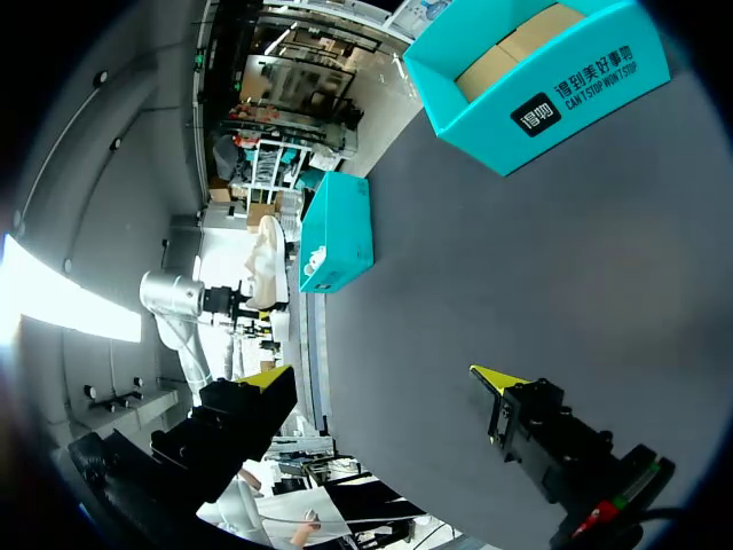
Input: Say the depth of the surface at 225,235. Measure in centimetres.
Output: Approx. 439.2 cm
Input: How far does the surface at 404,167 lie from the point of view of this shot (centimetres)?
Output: Approx. 55.4 cm
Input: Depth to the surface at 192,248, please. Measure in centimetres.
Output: Approx. 397.8 cm
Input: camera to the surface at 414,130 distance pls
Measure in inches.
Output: Approx. 20.6 in
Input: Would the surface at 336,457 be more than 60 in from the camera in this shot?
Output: Yes
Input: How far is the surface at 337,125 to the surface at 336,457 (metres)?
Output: Approx. 4.165 m
